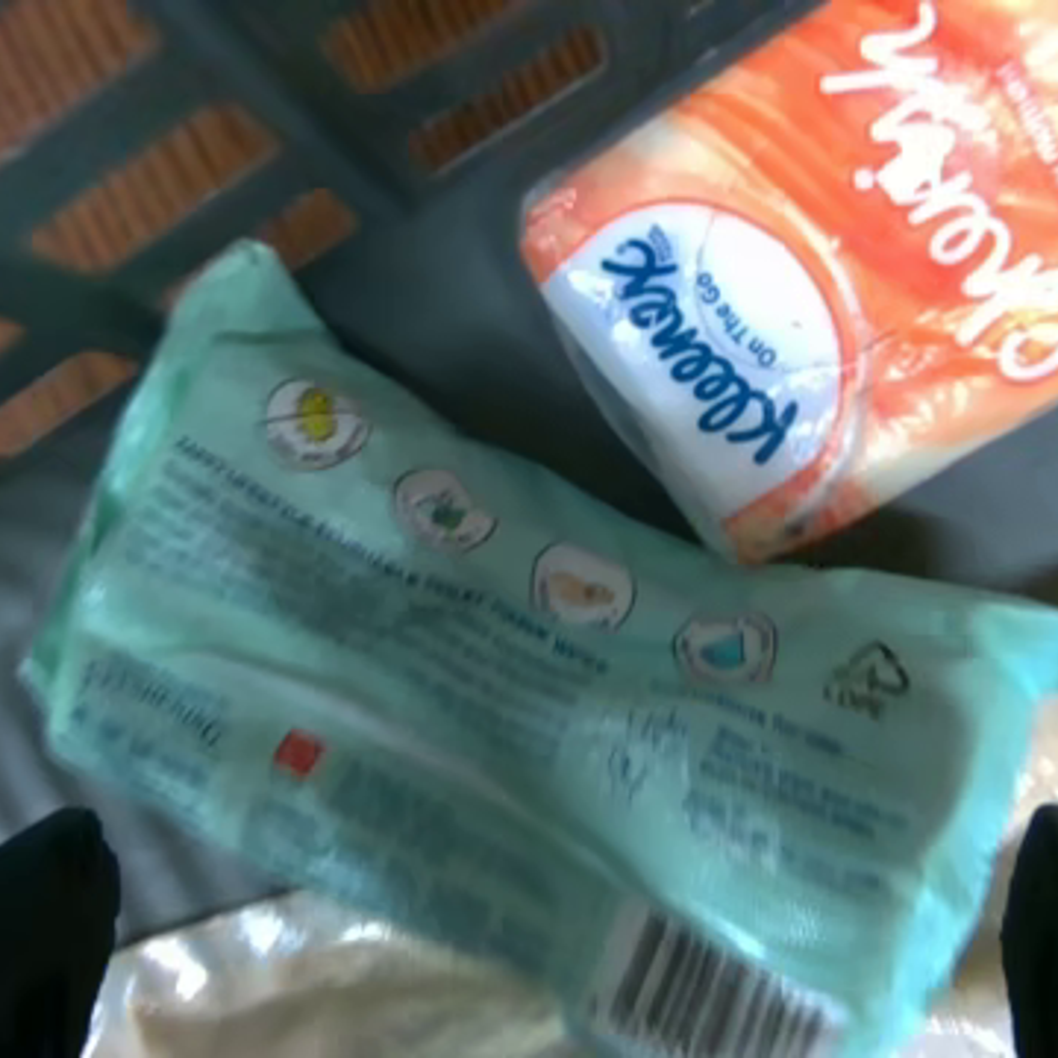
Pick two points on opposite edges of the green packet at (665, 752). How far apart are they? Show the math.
Physical size ≈ 11.6 cm
Endpoints: (95, 495), (982, 895)
Apparent size = √((982 − 95)² + (895 − 495)²) = 973 px
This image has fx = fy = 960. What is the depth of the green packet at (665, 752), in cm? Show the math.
Distance = focal length × physical size ÷ apparent size = 960 × 11.6 ÷ 973 = 11.4 cm
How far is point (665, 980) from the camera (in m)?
0.11
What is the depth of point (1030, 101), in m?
0.10
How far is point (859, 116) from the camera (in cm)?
10.2
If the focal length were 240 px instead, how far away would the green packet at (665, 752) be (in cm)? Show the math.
Distance = focal length × physical size ÷ apparent size = 240 × 11.6 ÷ 973 = 2.9 cm
